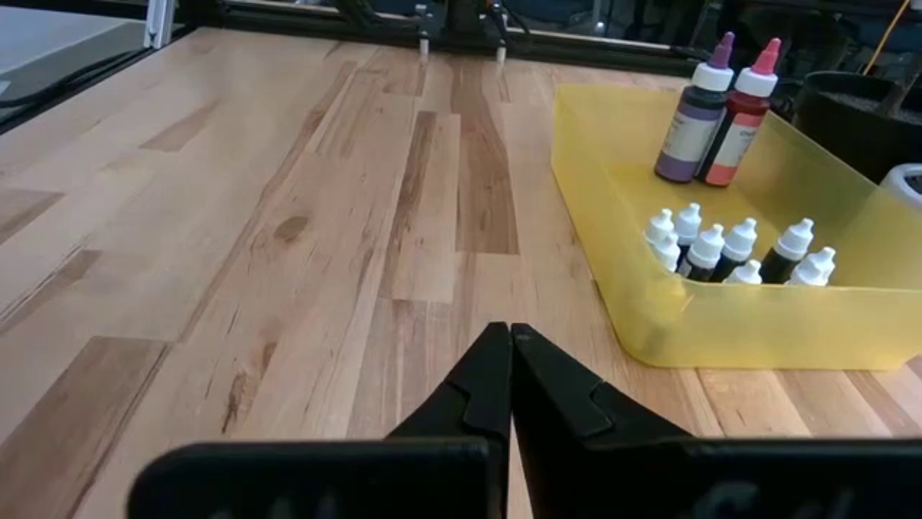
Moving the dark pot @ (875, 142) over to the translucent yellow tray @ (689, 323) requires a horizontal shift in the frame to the left.
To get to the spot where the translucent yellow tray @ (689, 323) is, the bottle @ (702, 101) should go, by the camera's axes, 80 millimeters left, 158 millimeters down and 143 millimeters back.
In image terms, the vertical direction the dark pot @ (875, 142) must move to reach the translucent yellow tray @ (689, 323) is down.
